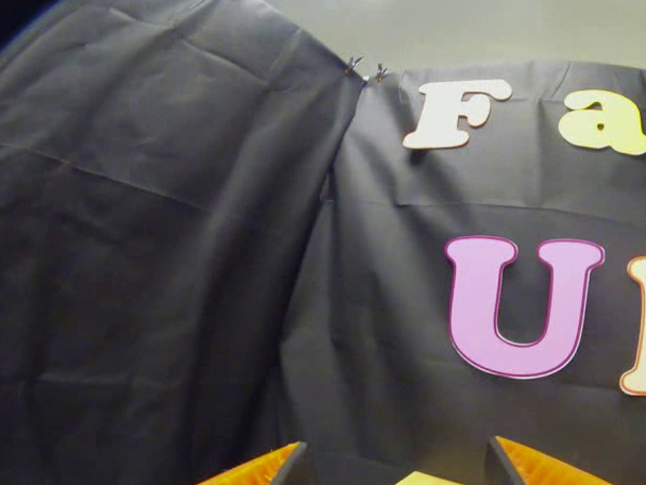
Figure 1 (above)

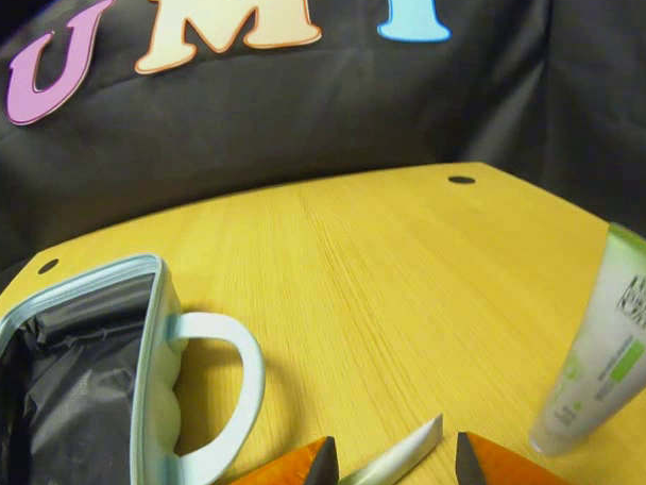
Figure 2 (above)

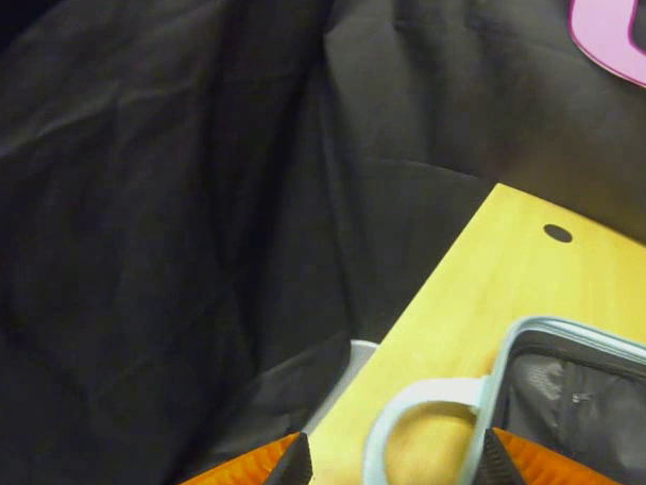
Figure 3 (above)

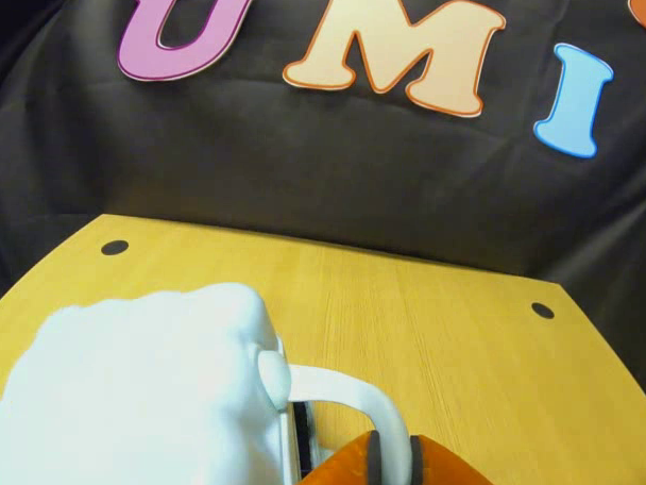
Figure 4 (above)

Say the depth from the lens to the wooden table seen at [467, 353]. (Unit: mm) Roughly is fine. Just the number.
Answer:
418
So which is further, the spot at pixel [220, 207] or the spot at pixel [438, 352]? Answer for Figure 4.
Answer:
spot at pixel [220, 207]
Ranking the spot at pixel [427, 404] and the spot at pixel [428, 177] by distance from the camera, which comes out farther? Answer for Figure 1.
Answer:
spot at pixel [428, 177]
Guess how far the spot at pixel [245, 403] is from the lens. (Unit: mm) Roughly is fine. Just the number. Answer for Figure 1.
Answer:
706
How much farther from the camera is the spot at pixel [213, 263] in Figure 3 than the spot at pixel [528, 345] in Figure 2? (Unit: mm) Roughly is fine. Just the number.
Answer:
331
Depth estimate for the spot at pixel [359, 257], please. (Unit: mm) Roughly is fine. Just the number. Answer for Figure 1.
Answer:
840
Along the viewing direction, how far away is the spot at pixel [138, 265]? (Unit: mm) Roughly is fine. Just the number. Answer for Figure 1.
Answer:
537
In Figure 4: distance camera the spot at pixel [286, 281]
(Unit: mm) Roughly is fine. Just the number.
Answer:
540
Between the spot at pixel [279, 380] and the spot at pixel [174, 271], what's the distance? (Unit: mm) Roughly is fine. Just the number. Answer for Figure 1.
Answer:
429
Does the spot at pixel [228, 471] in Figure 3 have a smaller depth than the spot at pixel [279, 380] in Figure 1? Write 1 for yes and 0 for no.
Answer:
1
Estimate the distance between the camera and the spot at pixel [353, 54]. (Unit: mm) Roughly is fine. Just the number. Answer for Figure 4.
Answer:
486
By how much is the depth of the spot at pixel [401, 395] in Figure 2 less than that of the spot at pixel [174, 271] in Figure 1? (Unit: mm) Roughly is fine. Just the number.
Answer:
401
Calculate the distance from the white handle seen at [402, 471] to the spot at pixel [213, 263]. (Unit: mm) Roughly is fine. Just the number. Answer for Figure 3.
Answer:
453
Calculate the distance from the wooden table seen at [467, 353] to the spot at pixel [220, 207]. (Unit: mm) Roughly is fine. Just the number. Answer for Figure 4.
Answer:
534
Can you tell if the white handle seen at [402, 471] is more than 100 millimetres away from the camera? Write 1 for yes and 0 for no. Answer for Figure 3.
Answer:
1
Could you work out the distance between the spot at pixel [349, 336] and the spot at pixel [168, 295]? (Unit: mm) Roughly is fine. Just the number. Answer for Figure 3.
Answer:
656
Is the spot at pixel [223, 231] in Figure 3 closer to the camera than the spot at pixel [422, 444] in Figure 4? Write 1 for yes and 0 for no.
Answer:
0
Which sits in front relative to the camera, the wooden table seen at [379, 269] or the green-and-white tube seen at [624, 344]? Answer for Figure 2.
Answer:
green-and-white tube
